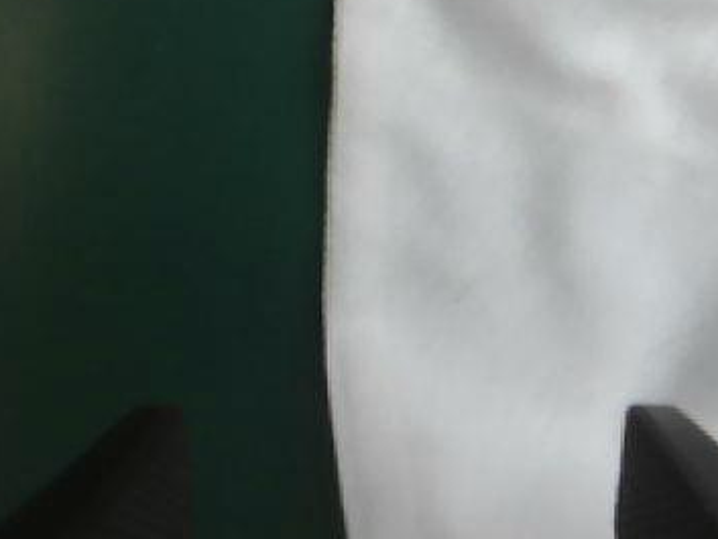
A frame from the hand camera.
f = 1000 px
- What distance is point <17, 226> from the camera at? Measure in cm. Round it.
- Roughly 17 cm from the viewpoint.
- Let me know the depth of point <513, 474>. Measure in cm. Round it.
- The camera is 19 cm from point <513, 474>.
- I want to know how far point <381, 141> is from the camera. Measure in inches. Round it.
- It's roughly 7 in from the lens.
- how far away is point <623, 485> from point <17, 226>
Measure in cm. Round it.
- ~11 cm
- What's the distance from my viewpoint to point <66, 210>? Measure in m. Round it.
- 0.17 m or so.
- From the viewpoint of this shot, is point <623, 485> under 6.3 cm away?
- No.
